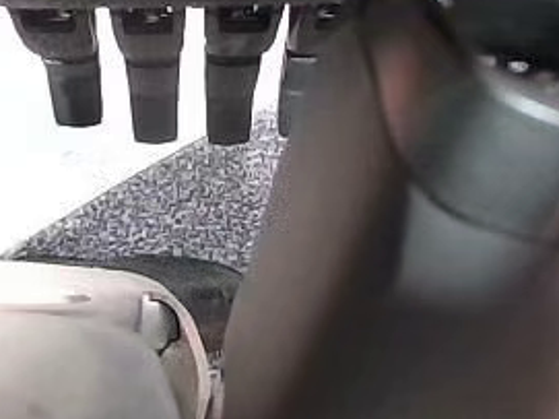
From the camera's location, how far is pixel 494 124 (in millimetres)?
52

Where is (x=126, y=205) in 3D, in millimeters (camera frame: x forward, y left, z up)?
(486, 121, 3)

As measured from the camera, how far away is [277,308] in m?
0.071

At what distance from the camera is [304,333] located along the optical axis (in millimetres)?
67

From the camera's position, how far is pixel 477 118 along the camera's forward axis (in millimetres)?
52

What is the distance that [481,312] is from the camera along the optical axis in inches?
2.34

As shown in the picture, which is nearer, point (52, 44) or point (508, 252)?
point (508, 252)

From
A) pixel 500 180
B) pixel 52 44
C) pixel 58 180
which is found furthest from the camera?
pixel 58 180

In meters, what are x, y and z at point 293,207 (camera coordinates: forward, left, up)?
(0.069, -0.001, 0.000)

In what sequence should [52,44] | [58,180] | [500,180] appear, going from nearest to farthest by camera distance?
[500,180] < [52,44] < [58,180]

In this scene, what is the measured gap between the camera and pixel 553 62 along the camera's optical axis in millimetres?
60

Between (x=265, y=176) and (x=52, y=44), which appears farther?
(x=265, y=176)

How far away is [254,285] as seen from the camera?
79 mm

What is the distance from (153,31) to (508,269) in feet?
0.369

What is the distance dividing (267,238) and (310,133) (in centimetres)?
1.6

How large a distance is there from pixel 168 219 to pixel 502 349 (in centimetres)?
44.4

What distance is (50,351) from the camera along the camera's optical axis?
8.5cm

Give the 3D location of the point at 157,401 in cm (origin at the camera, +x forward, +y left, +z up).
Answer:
(9.6, 1.9, -2.9)

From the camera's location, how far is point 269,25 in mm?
135

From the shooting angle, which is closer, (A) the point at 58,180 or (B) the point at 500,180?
(B) the point at 500,180

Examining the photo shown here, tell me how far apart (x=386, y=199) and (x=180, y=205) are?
447mm

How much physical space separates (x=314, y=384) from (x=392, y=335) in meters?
0.012

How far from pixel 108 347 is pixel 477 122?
6.6 centimetres
